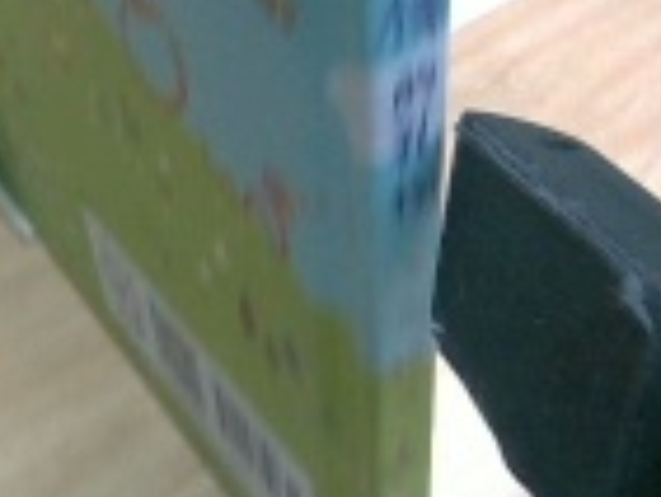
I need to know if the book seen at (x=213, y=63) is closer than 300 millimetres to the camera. yep
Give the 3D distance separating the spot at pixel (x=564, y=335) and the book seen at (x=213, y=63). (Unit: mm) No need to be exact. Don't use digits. fifty-four millimetres
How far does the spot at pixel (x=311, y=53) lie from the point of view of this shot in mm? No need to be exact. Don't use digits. one hundred two millimetres
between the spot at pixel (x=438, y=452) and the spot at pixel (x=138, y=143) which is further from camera the spot at pixel (x=438, y=452)
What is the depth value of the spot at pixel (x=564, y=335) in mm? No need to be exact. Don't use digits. ninety millimetres
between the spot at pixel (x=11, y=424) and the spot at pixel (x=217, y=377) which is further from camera the spot at pixel (x=11, y=424)
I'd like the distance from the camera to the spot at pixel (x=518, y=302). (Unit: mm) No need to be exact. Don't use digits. ninety-six millimetres
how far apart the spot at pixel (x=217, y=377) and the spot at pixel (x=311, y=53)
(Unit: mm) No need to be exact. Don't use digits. eighty-nine millimetres
